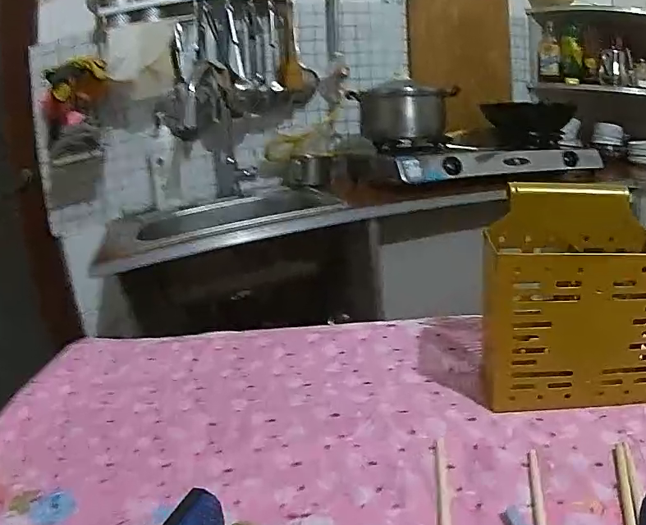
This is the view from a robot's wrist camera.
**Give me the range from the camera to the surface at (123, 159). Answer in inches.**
56.8 inches

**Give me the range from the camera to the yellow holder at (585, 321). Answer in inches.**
13.0 inches

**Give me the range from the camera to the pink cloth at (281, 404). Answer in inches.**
16.3 inches

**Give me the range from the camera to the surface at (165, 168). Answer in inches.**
56.0 inches

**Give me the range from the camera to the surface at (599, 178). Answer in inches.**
54.1 inches

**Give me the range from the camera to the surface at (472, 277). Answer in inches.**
52.4 inches

